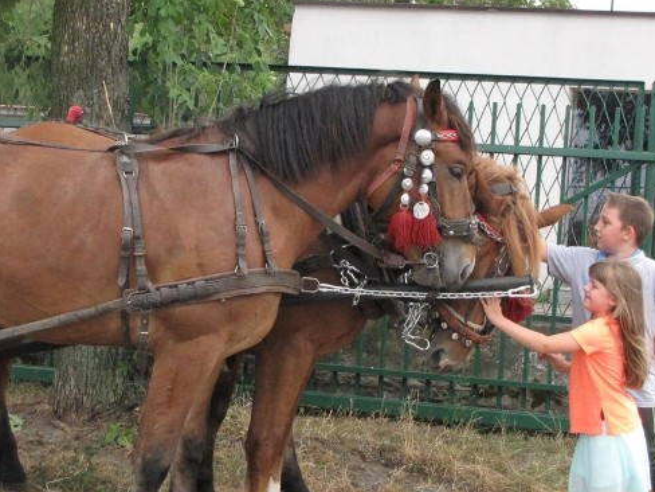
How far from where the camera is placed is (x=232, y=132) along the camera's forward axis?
407cm

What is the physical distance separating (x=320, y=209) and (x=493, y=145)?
8.92 feet

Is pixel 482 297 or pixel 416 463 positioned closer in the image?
pixel 482 297

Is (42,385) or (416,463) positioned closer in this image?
(416,463)

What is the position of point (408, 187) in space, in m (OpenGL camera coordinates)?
(0.29, 0.21, -3.99)

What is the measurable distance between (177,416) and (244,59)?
318 cm

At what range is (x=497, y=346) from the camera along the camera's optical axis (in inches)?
272

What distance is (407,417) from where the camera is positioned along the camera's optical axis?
6697 millimetres

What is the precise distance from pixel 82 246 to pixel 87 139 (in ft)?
3.04

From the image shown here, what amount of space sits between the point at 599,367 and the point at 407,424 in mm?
2579

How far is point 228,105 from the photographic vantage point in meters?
6.35

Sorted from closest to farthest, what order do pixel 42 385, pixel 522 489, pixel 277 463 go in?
pixel 277 463, pixel 522 489, pixel 42 385

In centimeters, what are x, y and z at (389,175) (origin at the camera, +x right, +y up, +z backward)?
(23, 26, -404)

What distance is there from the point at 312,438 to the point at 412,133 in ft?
9.52

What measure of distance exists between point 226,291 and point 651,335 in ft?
6.33

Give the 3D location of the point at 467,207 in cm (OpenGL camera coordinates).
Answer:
(51, 14, -408)

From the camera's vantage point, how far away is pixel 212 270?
12.4 feet

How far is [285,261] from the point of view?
3962 mm

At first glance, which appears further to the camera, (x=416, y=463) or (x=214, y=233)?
(x=416, y=463)

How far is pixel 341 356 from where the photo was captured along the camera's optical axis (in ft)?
23.0

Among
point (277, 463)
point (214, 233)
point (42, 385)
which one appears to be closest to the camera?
point (214, 233)

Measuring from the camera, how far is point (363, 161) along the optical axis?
13.5 ft

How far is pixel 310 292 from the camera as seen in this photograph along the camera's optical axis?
13.9ft
